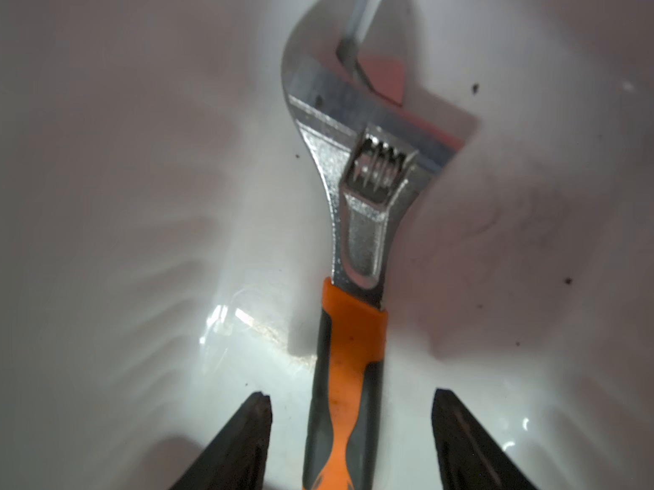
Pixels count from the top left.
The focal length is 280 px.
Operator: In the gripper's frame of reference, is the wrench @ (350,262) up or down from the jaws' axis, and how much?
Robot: Up by 0.041 metres.
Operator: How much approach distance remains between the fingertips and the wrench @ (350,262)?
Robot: 0.021 metres.
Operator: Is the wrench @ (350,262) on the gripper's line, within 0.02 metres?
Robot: No.
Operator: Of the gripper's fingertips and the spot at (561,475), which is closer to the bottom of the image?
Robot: The spot at (561,475).
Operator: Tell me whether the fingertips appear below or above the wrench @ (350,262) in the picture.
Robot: Below.
